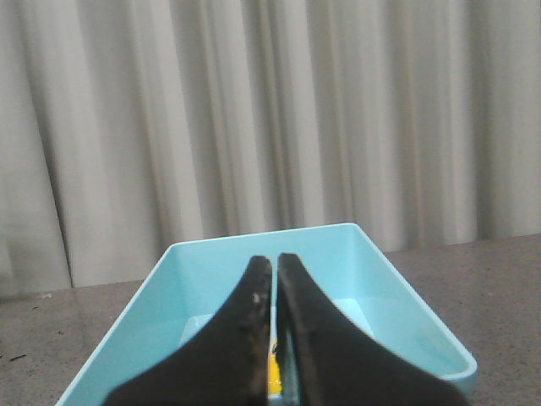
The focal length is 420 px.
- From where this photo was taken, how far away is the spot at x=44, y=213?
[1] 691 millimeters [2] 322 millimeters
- [1]
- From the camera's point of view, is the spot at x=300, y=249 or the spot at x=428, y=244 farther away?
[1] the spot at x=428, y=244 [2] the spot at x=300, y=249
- [1]
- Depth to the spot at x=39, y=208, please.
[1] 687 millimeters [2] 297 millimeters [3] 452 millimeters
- [1]
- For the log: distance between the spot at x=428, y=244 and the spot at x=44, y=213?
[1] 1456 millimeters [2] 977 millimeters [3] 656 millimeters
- [3]
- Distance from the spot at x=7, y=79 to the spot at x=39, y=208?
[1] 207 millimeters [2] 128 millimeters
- [1]
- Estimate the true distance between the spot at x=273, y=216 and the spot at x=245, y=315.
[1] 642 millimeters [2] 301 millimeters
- [1]
